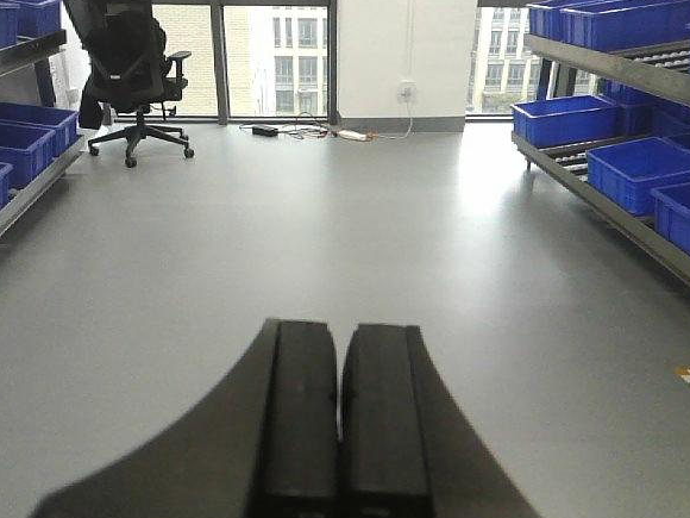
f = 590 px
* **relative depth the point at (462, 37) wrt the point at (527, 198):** 0.92 m
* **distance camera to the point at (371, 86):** 4.01 m
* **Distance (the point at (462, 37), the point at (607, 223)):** 1.80 m
